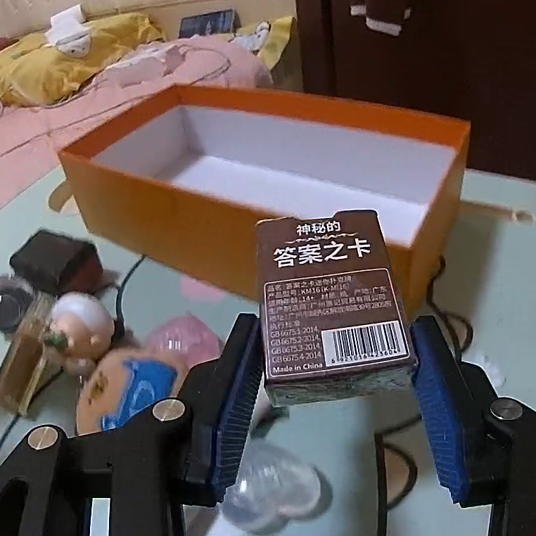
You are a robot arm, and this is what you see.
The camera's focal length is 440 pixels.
Q1. To close the gap between the amber bottle near (22, 363) and the plush bear by moving only the amber bottle near (22, 363), which way should the arm slide it in the image, left or right?
A1. right

Q2. Treated as a south-up map, would the plush bear lie to the north of the black pouch?
A2. yes

Q3. If the plush bear were pushed directly away from the centre of the photo, which way would it move in the image, left or right?
A3. left

Q4. Which side edge, right or left, would the amber bottle near (22, 363) leave the frame through if it took the longest horizontal path out?
A4. right

